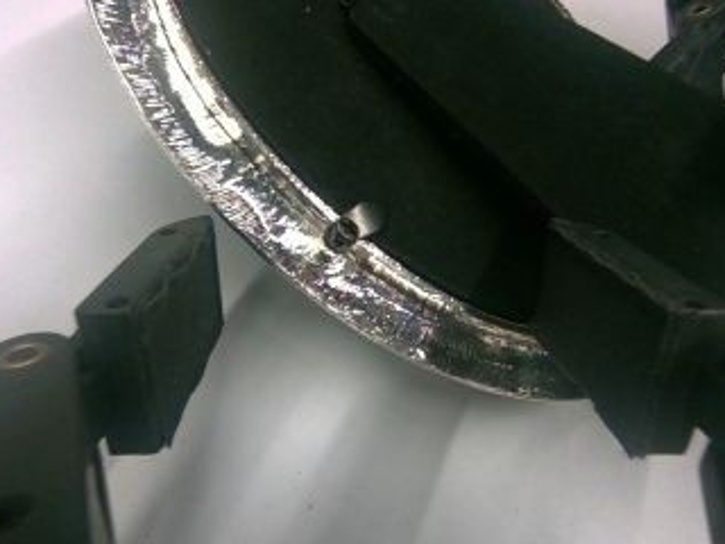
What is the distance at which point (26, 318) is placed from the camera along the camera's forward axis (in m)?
0.101

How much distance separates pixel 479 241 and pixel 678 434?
0.045 m

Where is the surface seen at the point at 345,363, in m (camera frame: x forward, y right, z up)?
(0.115, -0.004, -0.021)

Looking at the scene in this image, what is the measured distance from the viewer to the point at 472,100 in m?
0.103

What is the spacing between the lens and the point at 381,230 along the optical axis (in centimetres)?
8.8

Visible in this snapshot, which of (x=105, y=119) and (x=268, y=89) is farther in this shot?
(x=105, y=119)

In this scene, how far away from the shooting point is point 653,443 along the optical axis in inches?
2.59

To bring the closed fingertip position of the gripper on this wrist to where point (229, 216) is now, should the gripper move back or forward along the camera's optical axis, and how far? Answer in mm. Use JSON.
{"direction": "back", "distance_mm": 25}

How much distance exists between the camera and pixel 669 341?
0.211ft

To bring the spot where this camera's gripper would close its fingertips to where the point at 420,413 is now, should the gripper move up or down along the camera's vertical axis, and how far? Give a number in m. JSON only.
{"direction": "down", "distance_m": 0.037}

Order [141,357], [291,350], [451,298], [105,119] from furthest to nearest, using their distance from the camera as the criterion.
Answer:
[105,119] > [291,350] > [451,298] > [141,357]

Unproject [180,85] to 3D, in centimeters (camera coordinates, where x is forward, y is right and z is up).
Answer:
(8.6, -3.2, 3.3)

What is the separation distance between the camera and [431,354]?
91 millimetres

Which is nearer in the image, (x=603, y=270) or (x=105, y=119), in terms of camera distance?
(x=603, y=270)

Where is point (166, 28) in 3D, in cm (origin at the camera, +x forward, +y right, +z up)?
(8.6, -3.5, 4.4)

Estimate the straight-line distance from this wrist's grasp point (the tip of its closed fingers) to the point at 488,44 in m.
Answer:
0.053

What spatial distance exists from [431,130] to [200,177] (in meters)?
0.048

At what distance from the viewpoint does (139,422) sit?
0.212 feet

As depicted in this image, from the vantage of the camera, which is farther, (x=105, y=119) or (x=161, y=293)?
(x=105, y=119)

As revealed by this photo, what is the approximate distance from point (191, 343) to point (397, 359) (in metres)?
0.055

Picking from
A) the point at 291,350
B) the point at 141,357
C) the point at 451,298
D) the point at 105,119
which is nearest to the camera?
the point at 141,357

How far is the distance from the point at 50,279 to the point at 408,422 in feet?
0.282

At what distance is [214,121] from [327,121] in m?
0.021

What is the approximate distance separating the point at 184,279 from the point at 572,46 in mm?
100

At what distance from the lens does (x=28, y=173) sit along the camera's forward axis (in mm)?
118

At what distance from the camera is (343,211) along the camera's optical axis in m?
0.087

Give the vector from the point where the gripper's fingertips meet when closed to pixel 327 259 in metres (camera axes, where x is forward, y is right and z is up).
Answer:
(-0.022, -0.007, -0.002)
